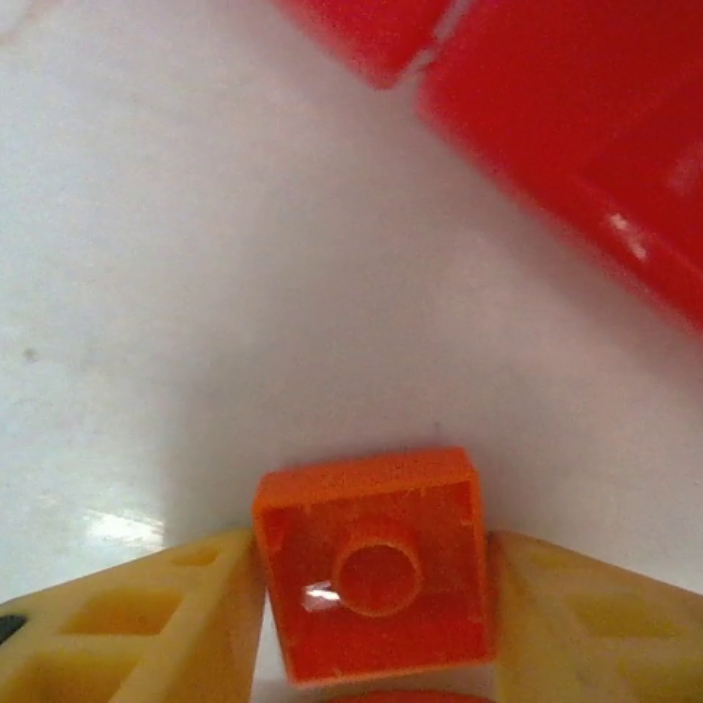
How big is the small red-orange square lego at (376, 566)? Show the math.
Real span: about 3.2 cm
Opposite edges: (268, 582), (486, 551)
Apparent span = sqrt((486 - 268)^2 + (582 - 551)^2) = 220 px
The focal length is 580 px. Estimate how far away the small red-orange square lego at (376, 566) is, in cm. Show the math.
Distance from the camera = focal length * real span / apparent span = 580 * 3.2 / 220 = 8.4 cm
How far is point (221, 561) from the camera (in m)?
0.078
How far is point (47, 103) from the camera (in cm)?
7.9
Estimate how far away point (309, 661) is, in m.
0.088
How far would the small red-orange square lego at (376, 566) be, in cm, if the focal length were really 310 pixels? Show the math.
Distance from the camera = focal length * real span / apparent span = 310 * 3.2 / 220 = 4.5 cm
